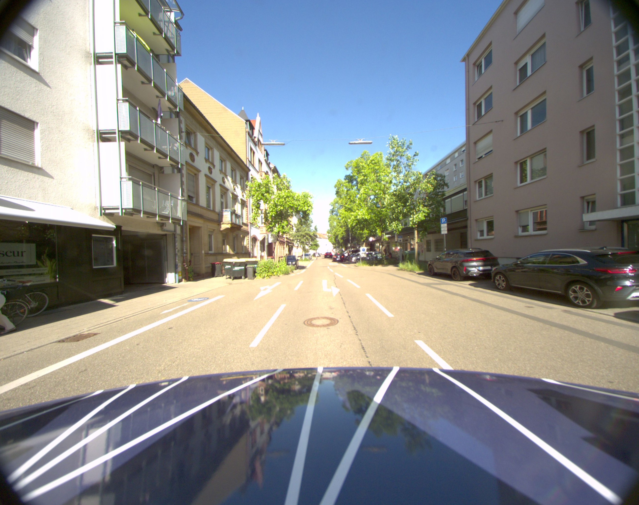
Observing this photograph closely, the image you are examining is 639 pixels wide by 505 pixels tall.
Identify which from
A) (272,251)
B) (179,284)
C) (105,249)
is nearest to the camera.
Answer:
(105,249)

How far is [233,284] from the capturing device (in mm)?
13548

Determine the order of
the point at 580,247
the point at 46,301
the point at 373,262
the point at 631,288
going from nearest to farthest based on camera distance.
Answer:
the point at 631,288 → the point at 46,301 → the point at 580,247 → the point at 373,262

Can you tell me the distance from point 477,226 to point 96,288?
21.1 meters

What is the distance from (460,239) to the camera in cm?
2565

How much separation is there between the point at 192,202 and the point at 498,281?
17.1 m

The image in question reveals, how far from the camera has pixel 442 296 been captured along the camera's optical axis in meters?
8.18

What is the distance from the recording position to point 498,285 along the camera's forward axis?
27.9 ft

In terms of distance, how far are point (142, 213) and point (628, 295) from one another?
14394mm

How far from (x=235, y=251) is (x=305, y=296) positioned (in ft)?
49.9

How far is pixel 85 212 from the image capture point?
782 cm

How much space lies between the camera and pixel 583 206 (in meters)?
9.50

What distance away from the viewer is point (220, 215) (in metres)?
17.7

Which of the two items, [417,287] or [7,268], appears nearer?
[7,268]

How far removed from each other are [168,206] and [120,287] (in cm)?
383

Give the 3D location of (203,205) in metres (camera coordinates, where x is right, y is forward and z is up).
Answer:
(-8.14, 15.61, 3.47)

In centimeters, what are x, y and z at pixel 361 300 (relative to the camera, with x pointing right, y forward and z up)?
(139, 764, -156)

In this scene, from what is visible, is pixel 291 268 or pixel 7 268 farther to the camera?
pixel 291 268

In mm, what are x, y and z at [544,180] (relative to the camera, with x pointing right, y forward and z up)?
(11038, 11067, 3684)

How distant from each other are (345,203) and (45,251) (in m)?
35.7

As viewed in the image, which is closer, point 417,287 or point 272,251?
point 417,287

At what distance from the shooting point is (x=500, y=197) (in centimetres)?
1368

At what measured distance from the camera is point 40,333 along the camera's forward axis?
5.36 metres
